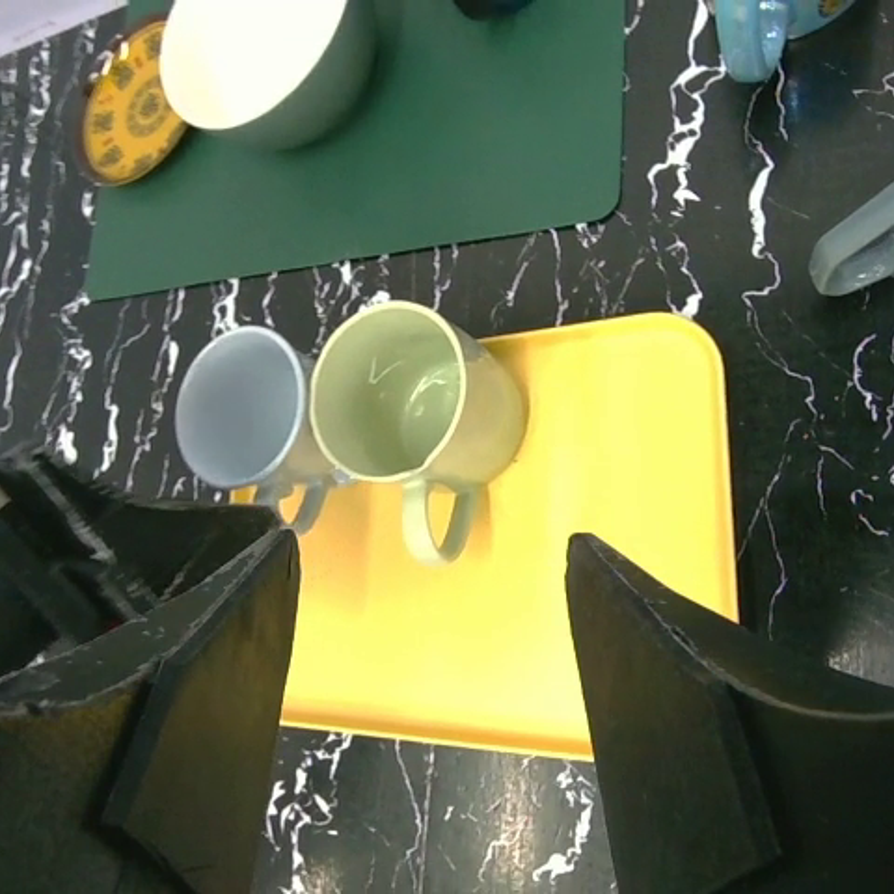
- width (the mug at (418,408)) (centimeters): 11.4
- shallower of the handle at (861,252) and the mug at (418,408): handle
